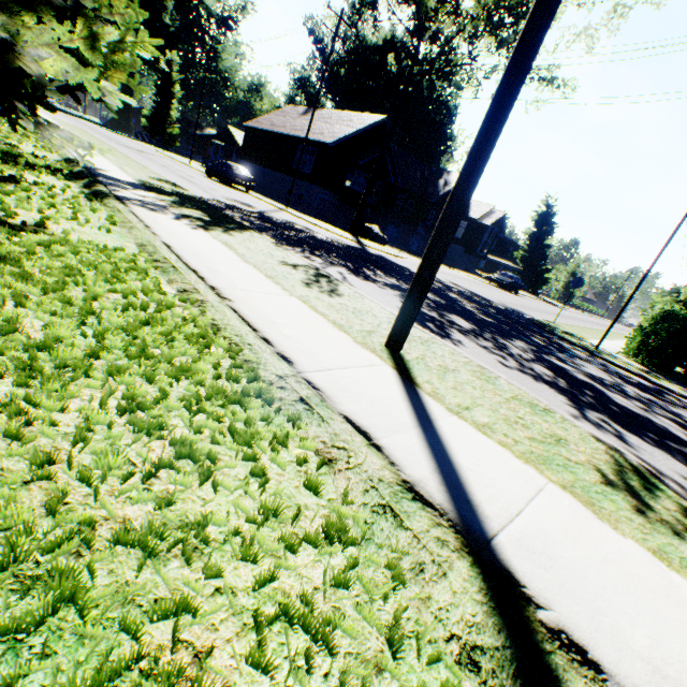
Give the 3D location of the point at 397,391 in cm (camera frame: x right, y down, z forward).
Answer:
(48, 43, 306)

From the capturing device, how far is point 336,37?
21.2 m

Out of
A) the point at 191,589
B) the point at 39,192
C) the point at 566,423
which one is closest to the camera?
the point at 191,589

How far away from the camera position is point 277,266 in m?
5.95

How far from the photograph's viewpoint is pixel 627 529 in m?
2.34

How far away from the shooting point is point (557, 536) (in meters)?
2.01

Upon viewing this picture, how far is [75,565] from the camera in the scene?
1.09 meters

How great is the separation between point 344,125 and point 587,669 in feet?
122

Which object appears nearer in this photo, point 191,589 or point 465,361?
point 191,589

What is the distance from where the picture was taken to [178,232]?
5684 mm

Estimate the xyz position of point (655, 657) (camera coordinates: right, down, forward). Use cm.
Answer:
(136, 137, 149)

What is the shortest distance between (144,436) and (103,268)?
2349 millimetres

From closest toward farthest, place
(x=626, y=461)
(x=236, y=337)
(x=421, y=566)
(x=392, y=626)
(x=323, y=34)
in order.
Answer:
(x=392, y=626), (x=421, y=566), (x=236, y=337), (x=626, y=461), (x=323, y=34)

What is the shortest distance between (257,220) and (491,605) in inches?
498

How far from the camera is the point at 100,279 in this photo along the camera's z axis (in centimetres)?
305

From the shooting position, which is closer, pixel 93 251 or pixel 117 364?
pixel 117 364

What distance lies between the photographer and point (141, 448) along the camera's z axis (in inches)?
65.3

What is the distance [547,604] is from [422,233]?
4353cm

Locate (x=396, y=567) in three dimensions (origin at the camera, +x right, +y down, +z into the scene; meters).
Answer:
(0.23, 0.98, 1.50)

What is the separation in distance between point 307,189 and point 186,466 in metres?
33.1

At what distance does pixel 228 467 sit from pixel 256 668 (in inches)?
32.5

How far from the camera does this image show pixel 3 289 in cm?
235

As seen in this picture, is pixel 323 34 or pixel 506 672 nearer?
pixel 506 672
